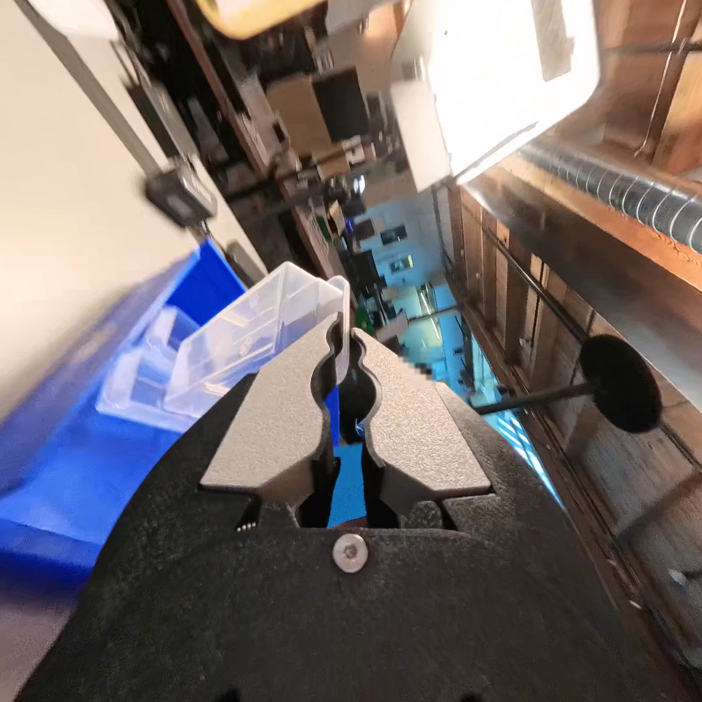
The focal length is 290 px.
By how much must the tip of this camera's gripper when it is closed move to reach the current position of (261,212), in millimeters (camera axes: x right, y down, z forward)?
(-195, -287, 491)

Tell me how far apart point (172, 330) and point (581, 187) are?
287.9cm

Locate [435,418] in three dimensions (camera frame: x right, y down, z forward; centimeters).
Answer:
(2.4, 1.9, 8.2)

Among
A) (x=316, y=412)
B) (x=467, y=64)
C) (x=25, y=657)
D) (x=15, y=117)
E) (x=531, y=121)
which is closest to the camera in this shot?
(x=316, y=412)

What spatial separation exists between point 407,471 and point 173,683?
0.162 ft

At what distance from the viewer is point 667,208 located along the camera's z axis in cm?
158.1

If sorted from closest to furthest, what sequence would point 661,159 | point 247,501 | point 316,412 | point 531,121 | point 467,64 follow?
point 247,501, point 316,412, point 531,121, point 467,64, point 661,159

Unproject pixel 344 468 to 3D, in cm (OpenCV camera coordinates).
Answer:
(-1.4, 25.1, 63.0)

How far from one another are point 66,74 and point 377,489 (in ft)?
1.810

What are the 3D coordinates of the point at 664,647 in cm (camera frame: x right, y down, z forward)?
(392.2, 370.7, 368.0)

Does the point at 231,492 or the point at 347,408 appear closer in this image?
the point at 231,492

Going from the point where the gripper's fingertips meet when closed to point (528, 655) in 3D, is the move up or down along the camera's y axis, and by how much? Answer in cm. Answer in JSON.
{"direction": "down", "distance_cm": 5.7}

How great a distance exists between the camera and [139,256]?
0.363 m

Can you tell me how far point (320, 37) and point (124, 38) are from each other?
4.862 metres

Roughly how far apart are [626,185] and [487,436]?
8.528 ft

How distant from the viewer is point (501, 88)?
35.8 centimetres

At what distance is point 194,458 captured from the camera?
0.070 meters

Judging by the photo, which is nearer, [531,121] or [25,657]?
[25,657]

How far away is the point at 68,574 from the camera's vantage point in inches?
7.92

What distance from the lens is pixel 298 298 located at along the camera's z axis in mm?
149

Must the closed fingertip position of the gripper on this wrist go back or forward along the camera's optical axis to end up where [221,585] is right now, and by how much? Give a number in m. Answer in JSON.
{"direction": "back", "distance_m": 0.107}

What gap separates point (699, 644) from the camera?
3482mm

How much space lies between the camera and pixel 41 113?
0.975 ft

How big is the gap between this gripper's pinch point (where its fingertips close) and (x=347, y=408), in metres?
2.266

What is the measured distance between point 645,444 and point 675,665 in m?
2.741

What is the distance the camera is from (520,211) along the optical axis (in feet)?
11.465

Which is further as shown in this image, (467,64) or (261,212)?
(261,212)
